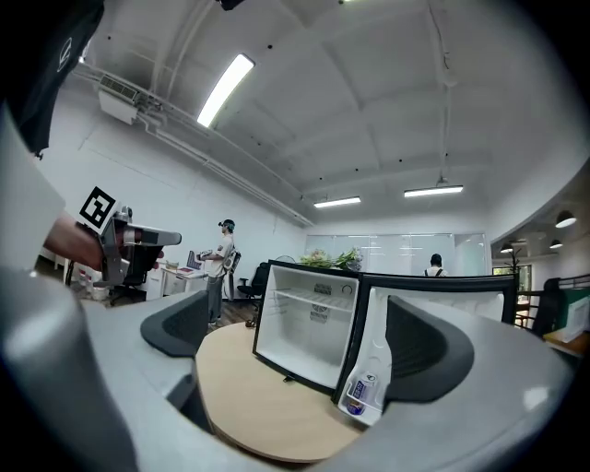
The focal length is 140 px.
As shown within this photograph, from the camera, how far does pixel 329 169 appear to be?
11.987 ft

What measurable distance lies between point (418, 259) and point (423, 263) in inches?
7.25

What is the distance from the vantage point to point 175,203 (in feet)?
7.783

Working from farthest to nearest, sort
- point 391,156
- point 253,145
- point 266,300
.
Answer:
point 253,145 > point 391,156 > point 266,300

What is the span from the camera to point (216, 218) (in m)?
3.079

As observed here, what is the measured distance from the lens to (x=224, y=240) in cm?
217.9

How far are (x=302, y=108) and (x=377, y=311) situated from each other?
316.7 centimetres

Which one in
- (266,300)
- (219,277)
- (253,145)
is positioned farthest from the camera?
(253,145)

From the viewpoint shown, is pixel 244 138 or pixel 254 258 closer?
pixel 244 138

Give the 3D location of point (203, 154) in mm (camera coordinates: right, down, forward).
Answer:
(-1827, -1573, 2267)

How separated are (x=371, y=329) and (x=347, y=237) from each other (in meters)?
4.390

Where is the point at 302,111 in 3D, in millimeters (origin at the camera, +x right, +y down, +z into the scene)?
(154, -2370, 2189)

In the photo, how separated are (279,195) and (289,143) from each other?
154.2cm

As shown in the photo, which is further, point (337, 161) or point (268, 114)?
point (337, 161)

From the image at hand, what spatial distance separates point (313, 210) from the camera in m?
5.423

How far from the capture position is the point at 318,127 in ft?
8.202

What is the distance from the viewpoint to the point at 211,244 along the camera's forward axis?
2968mm

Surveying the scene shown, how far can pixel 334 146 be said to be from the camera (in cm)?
287.9

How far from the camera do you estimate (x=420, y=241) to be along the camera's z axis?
10.232ft

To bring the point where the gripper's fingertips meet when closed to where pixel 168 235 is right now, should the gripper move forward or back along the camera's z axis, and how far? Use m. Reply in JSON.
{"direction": "forward", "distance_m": 0.100}

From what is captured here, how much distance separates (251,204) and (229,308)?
9.039ft

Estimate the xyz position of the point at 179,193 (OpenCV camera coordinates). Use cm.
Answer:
(-247.7, -86.0, 242.3)

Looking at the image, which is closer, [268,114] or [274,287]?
[274,287]

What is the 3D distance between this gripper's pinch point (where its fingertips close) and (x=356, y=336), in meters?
0.383

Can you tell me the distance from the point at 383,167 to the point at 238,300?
518.4cm

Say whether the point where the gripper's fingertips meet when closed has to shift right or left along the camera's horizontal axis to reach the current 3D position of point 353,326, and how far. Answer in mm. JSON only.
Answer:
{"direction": "right", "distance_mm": 181}

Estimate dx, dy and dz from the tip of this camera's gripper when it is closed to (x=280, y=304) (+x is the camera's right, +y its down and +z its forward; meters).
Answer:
(-0.065, 0.312, 0.557)
